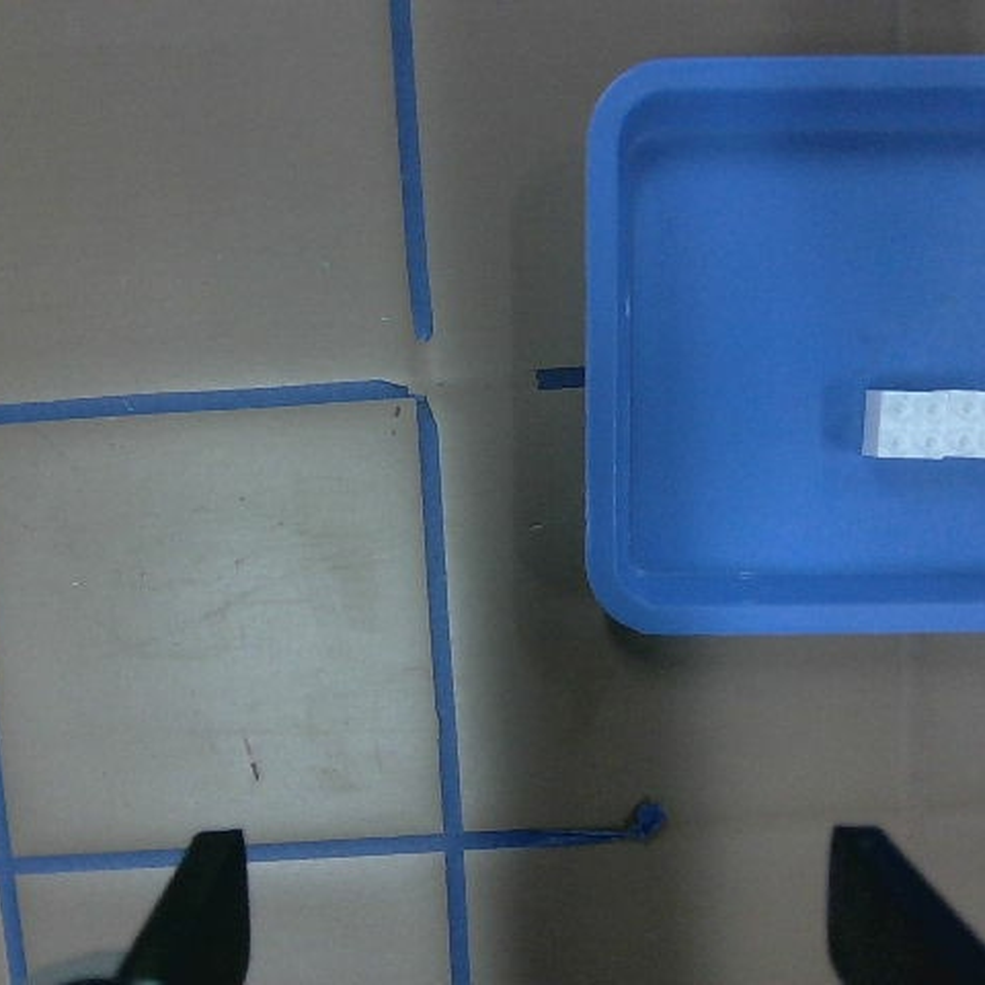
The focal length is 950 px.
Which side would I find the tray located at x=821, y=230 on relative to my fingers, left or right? right
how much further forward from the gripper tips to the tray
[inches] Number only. 12.7
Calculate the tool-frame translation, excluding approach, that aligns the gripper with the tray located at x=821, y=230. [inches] right: 6.2, up: 6.0
